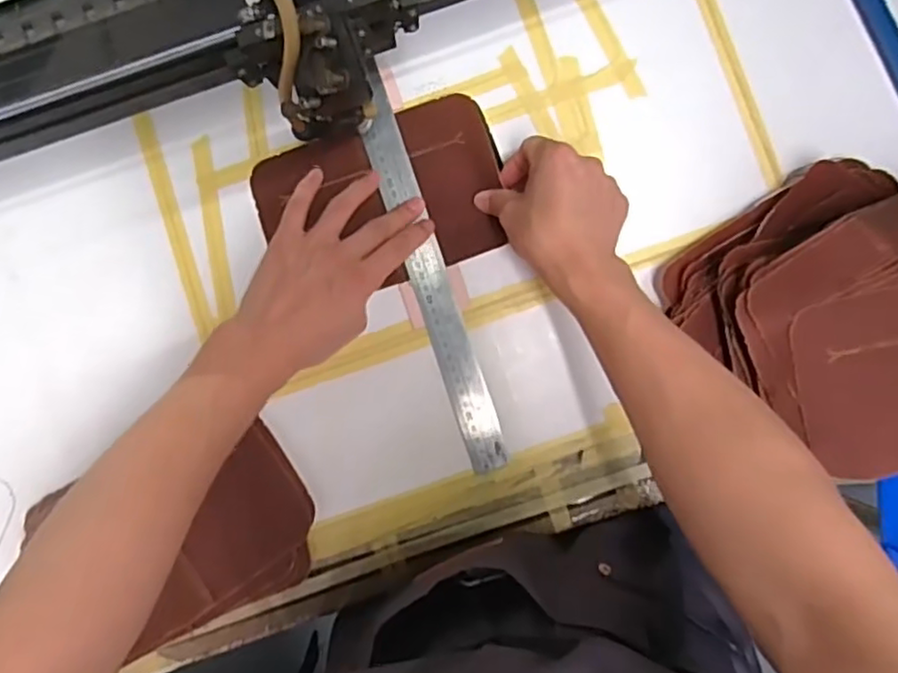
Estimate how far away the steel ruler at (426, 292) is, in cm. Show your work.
Edges: (366, 73), (497, 468)
Actual size ≈ 33.7 cm
Size in pixels = √((497 - 366)² + (468 - 73)²) = 416 px
Focal length ≈ 660 px
Depth = focal length × actual size / size in pixels = 660 × 33.7 / 416 = 53.5 cm
